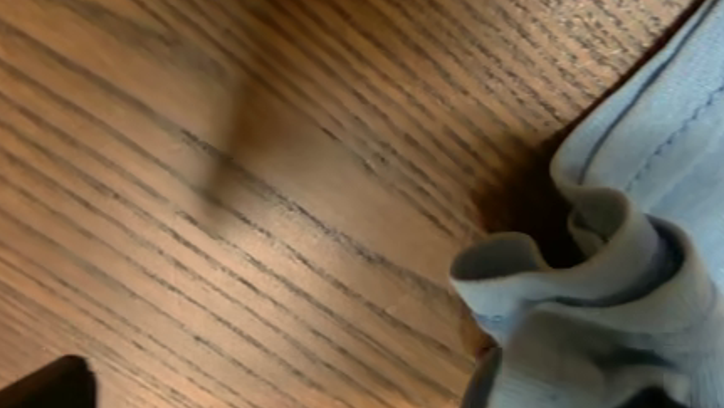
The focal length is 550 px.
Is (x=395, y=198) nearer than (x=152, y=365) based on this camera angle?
Yes

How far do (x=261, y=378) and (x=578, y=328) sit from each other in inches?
3.20

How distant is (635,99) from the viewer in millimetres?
97

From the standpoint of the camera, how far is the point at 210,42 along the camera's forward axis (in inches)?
3.92

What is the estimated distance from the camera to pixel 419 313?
12.3 cm

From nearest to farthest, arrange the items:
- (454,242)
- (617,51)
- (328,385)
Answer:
(617,51) → (454,242) → (328,385)

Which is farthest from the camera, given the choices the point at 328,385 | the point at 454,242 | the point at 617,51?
the point at 328,385

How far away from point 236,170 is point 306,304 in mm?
36

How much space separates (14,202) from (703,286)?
0.136 metres

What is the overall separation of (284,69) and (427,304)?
0.059 meters

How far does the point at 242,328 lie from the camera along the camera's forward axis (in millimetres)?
130

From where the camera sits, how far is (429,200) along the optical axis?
0.362ft

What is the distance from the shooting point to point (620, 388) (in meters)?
0.087

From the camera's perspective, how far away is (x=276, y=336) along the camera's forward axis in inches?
5.13

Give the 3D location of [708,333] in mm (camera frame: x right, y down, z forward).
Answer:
(52, 20, 84)

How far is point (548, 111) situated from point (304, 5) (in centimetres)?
4.8

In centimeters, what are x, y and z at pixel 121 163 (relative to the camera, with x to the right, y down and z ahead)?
(-5.1, -0.9, 11.3)

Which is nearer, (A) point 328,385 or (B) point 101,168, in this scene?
(B) point 101,168

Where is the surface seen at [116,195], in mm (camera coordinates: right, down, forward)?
(-54, -2, 117)

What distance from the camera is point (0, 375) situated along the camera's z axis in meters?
0.147

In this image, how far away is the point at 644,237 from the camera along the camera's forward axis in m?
0.084

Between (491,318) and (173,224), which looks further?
(173,224)

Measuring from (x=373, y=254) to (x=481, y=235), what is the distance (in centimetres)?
2.3
